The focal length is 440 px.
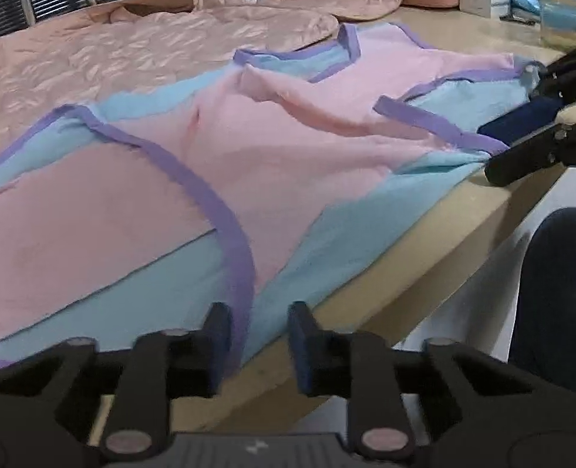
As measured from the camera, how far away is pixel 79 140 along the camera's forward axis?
0.331m

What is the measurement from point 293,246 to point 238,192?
0.057 metres

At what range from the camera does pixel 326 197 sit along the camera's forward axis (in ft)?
0.768

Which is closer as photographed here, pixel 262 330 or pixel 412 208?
pixel 262 330

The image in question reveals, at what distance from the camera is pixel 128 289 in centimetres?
20.1

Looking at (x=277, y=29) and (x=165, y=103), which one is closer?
(x=165, y=103)

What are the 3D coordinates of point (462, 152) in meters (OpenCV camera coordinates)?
(0.107, -0.048, 0.251)

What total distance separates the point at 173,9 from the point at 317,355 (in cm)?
80.6

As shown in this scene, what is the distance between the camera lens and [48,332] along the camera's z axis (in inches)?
7.18

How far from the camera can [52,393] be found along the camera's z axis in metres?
0.069

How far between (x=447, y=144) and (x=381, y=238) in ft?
0.311

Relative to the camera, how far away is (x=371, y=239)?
0.692 feet

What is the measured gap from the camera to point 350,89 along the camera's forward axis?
13.97 inches

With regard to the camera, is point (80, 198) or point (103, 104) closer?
point (80, 198)

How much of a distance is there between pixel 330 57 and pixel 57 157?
0.277 metres

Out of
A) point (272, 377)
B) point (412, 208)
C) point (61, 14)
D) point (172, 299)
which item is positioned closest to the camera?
point (272, 377)

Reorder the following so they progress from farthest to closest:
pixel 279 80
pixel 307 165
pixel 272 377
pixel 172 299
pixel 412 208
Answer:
1. pixel 279 80
2. pixel 307 165
3. pixel 412 208
4. pixel 172 299
5. pixel 272 377

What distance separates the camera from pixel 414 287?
7.54 inches

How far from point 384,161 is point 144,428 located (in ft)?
0.708

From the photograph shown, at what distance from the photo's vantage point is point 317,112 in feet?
0.997

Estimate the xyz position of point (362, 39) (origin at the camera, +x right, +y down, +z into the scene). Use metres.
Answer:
(0.084, -0.210, 0.441)

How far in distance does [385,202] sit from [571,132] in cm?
10.7

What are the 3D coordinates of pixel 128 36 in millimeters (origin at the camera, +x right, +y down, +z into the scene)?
(-253, -314, 619)
